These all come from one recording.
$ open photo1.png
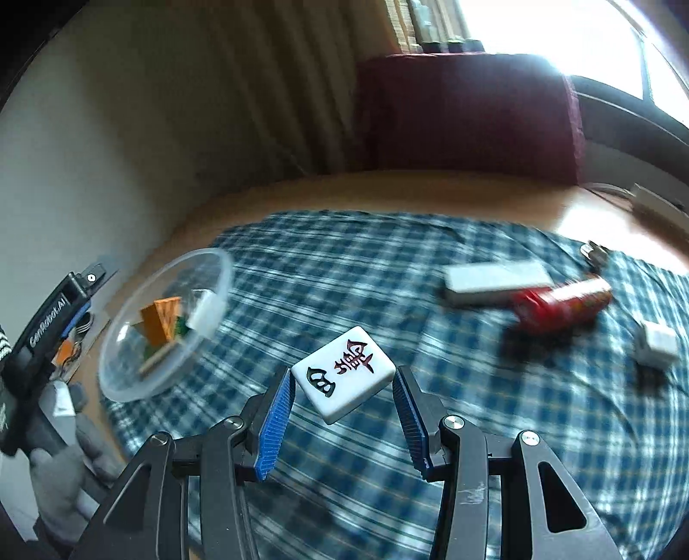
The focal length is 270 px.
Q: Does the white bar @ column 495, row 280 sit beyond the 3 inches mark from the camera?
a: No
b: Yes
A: b
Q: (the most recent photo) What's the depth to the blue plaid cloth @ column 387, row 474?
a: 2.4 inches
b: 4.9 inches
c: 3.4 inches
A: b
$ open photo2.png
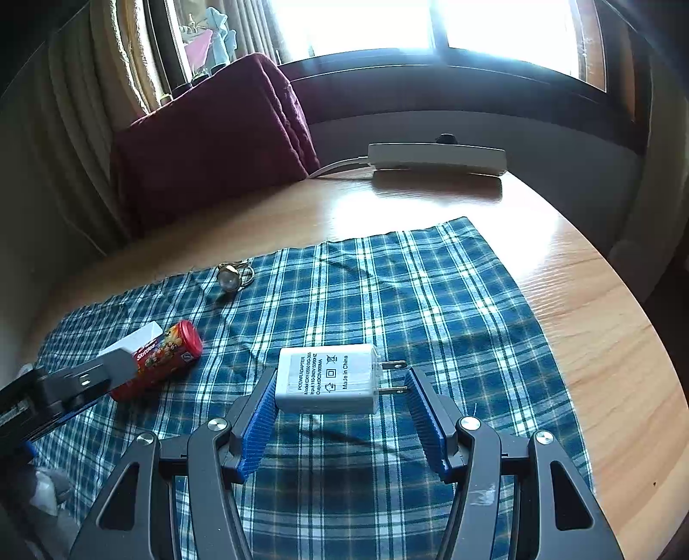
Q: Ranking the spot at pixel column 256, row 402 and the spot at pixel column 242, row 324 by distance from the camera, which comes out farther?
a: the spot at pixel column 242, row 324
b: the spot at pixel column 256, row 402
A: a
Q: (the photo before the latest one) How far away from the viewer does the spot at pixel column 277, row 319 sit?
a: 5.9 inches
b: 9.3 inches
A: b
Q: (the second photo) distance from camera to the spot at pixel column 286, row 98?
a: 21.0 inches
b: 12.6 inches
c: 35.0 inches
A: b
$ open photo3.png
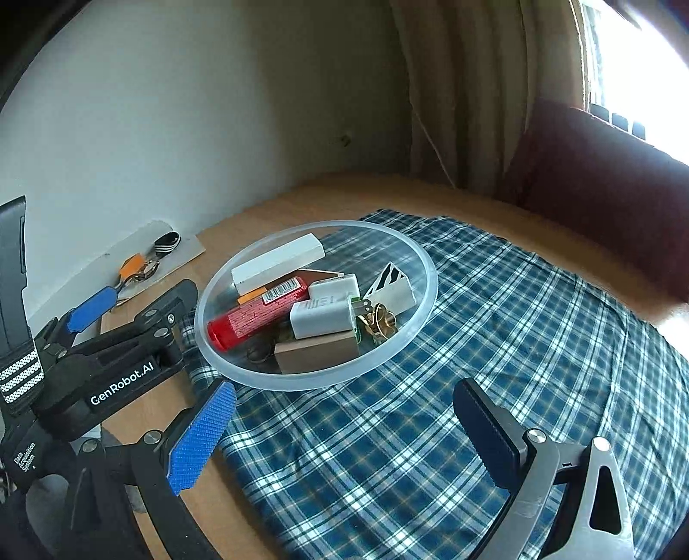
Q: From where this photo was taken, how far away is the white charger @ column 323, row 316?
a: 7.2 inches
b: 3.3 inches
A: a
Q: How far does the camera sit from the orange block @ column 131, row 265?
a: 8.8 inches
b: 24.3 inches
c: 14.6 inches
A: c
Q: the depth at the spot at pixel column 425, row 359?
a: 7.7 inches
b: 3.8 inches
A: a
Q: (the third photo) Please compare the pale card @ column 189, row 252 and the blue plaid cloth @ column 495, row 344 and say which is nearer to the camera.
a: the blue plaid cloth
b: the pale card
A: a
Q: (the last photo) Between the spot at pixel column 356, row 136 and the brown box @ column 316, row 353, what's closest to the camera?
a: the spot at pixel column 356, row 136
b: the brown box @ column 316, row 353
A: b
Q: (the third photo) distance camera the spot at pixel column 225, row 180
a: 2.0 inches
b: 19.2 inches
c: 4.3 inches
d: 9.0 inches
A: b
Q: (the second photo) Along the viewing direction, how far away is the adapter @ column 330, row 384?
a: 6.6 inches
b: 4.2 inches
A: b
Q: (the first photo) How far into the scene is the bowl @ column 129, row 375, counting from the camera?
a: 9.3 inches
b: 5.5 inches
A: a
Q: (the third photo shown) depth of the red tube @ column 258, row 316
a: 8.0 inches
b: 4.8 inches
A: a
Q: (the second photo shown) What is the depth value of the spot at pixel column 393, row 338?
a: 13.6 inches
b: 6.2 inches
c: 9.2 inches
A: b
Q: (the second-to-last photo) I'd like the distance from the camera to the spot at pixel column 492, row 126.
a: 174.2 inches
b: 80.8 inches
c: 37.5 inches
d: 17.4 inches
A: d
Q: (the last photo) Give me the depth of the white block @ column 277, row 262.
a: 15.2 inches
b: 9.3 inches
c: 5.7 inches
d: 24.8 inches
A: b
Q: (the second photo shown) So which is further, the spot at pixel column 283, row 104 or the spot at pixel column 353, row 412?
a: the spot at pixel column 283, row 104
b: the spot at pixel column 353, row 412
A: a
